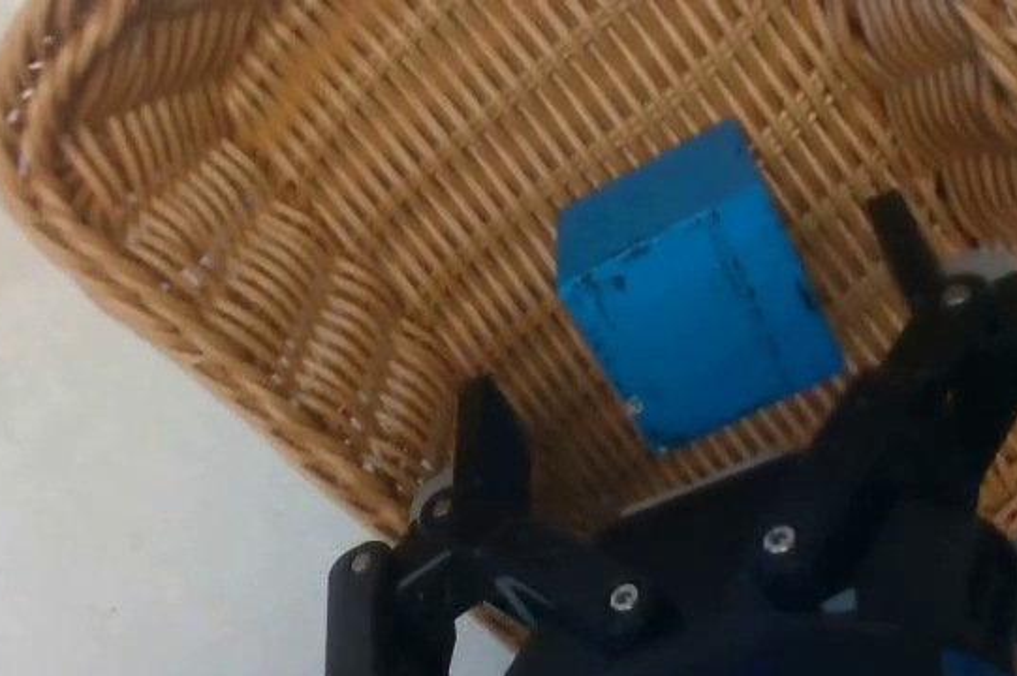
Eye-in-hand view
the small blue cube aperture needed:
48 mm
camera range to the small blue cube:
247 mm
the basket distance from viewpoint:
294 mm
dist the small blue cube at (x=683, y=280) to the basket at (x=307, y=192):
106 mm
